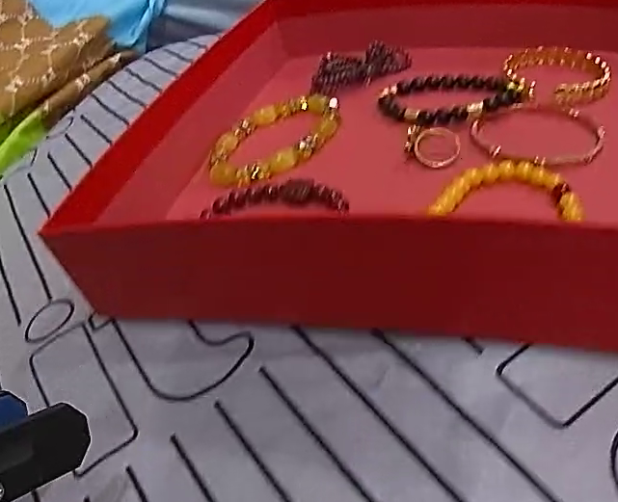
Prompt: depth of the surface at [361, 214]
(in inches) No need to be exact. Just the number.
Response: 6

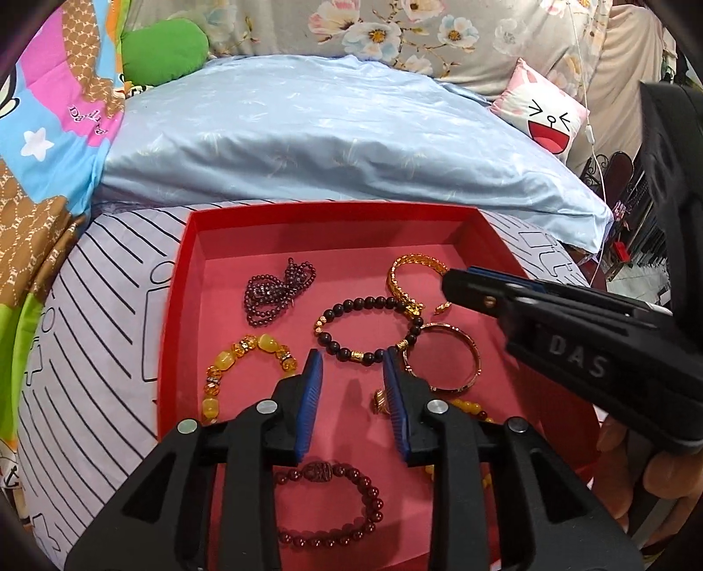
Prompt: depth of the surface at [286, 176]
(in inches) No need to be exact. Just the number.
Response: 12

